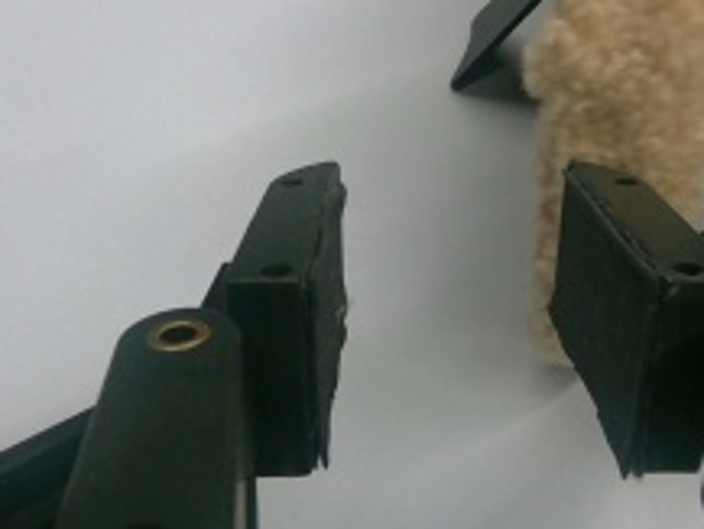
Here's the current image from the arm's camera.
Prompt: Distance from camera: which is greater, the point at (50,371) or the point at (53,163)?
Response: the point at (53,163)

Prompt: How much distance separates the camera from the point at (53,40)?
Response: 23.9 cm

Prompt: Tell me the distance from the viewpoint to the point at (621,167).
Response: 10.6 cm

Prompt: How far into the scene is the point at (514,270), counting from the camera?
Response: 20.8 cm

